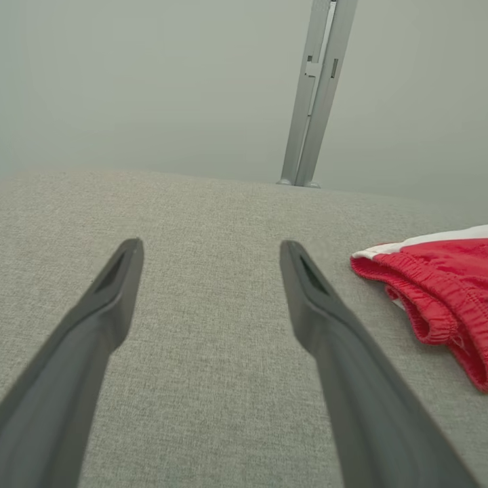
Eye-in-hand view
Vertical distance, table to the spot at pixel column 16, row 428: 14 centimeters
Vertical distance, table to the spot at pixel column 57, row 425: 14 centimeters
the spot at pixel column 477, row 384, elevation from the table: 0 centimeters
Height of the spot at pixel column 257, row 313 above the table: 0 centimeters
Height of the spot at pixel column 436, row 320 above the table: 3 centimeters
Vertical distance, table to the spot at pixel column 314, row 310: 13 centimeters
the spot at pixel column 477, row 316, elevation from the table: 4 centimeters
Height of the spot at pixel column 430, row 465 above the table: 14 centimeters
